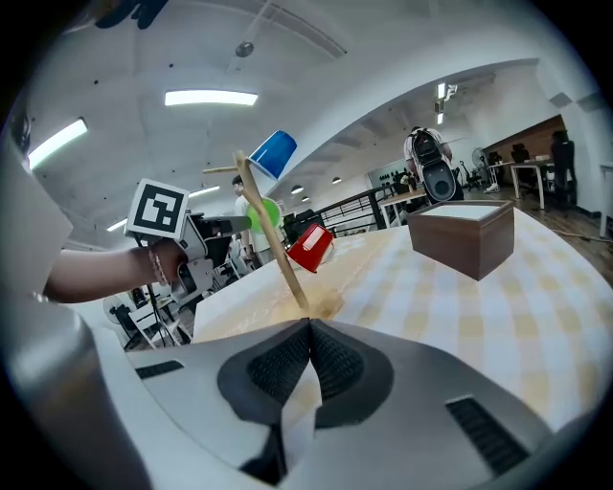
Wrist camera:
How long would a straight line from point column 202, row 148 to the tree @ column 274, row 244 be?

4905 mm

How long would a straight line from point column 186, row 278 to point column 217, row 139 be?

4740 mm

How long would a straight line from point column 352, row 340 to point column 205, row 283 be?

217 mm

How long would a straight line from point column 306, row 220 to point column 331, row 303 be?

2596 mm

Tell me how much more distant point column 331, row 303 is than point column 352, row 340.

196 mm

